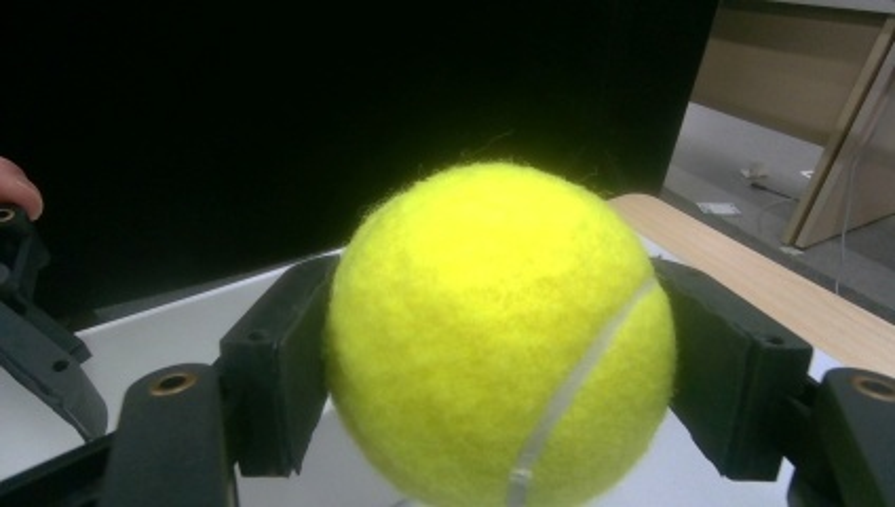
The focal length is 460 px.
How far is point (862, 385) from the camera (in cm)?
6.0
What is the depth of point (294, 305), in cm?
7.4
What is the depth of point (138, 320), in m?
0.20
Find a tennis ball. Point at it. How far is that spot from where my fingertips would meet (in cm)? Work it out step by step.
Where the fingertips would meet: at (482, 279), depth ≈ 11.2 cm
Tennis ball: at (499, 355), depth ≈ 6.4 cm
Ahead = object depth - fingertip depth = 6.4 - 11.2 = -4.8 cm
Right of the fingertips ≈ -0.2 cm
Down from the fingertips ≈ 0.8 cm
Straight-line distance = √(ahead² + right² + down²) = √((-4.8)² + (-0.2)² + 0.8²) = 4.9 cm
